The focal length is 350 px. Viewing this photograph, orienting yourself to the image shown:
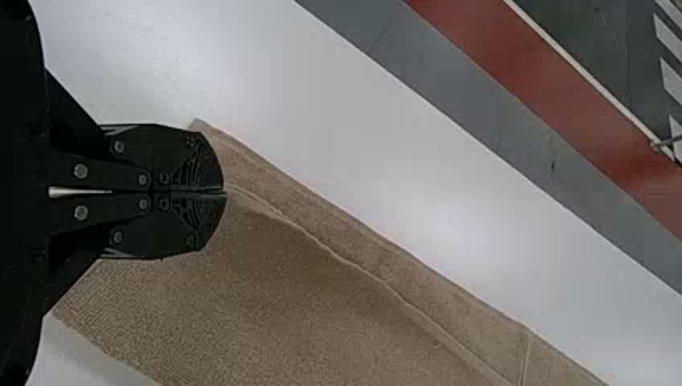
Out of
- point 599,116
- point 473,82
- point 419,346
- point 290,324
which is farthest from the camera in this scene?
point 599,116

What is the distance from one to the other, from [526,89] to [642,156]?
4.166 feet

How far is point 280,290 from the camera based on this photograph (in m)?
0.273

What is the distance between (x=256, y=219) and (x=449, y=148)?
0.831 ft

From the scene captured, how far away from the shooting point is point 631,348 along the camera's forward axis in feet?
1.471

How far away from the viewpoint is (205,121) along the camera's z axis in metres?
0.294

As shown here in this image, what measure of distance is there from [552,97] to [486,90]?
2.203 ft

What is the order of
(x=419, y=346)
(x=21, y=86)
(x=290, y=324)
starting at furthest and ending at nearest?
(x=419, y=346) > (x=290, y=324) > (x=21, y=86)

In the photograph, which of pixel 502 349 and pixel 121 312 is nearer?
pixel 121 312

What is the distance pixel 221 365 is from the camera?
0.778 feet

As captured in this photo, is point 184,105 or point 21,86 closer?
point 21,86

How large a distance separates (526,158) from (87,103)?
2.095 m

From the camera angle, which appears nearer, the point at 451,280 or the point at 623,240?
the point at 451,280

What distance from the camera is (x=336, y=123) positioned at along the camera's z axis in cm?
35.7

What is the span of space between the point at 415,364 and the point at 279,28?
1.162 ft

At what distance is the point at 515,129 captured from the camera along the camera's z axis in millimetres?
1995

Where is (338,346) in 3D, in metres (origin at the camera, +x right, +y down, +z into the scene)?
(-0.002, 0.123, 0.275)

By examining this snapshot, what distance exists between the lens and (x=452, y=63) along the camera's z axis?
1.941 m

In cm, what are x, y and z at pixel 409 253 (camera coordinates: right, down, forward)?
(6.7, 6.0, 34.1)

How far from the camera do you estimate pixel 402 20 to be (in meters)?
1.868

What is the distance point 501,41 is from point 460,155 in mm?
2270

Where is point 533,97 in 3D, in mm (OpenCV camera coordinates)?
(1231, -604, 2217)

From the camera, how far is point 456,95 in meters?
1.848
